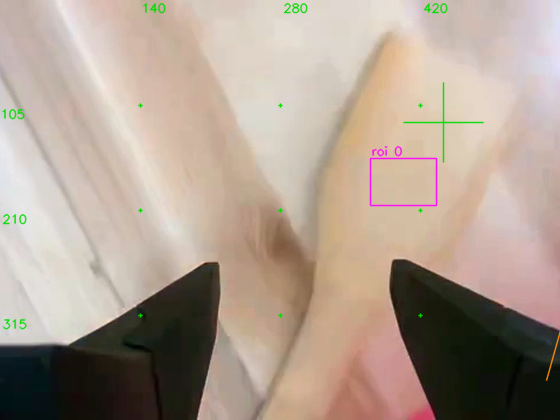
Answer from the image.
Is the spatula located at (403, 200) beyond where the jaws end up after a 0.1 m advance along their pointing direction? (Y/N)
N
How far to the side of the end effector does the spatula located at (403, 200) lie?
Looks like 0.042 m right.
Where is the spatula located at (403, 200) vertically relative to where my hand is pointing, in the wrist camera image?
The spatula located at (403, 200) is 0.007 m up.
